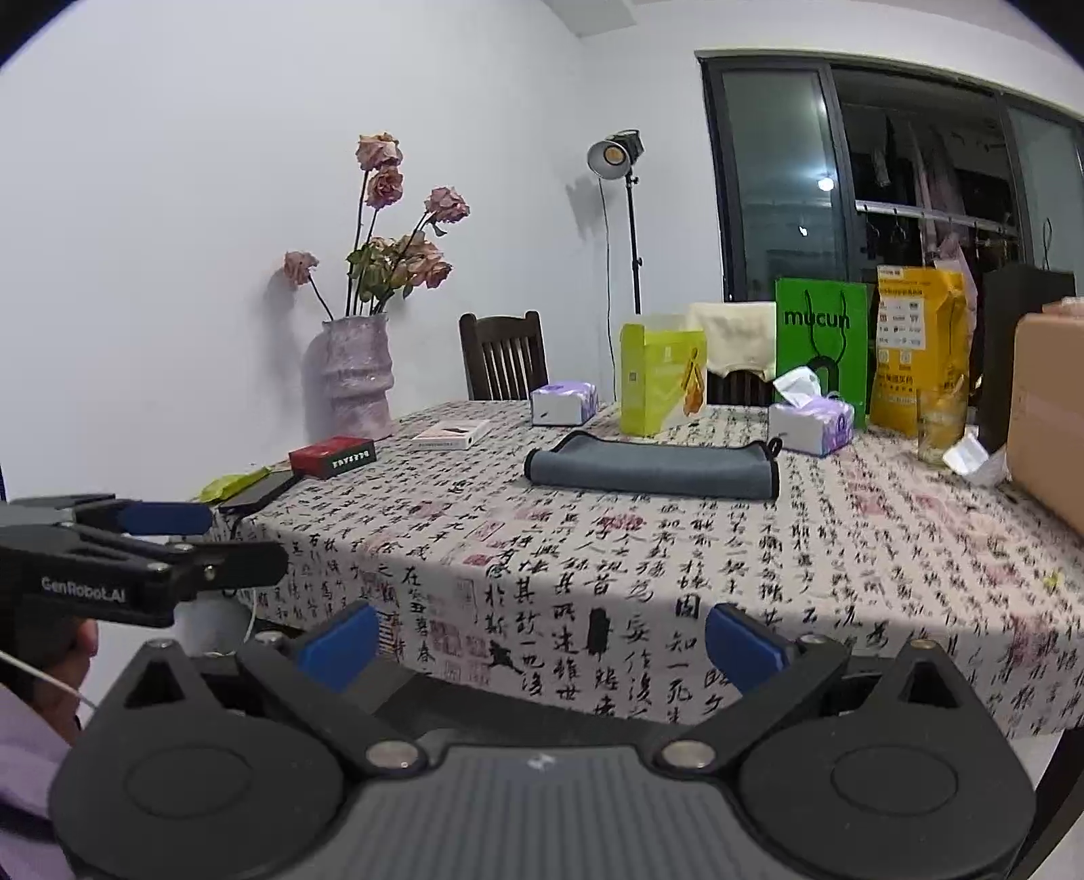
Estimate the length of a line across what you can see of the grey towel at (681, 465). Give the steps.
True size ≈ 28.8 cm
Edges: (527, 459), (778, 470)
Size in the image = sqrt((778 - 527)^2 + (470 - 459)^2) = 251 px
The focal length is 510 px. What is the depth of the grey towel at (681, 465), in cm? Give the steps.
Depth = focal length * true size / size in the image = 510 * 28.8 / 251 = 58.5 cm
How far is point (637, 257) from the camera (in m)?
2.006
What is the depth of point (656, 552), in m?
0.417
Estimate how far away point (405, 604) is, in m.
0.459
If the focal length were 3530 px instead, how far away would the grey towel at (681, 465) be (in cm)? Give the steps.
Depth = focal length * true size / size in the image = 3530 * 28.8 / 251 = 405.0 cm
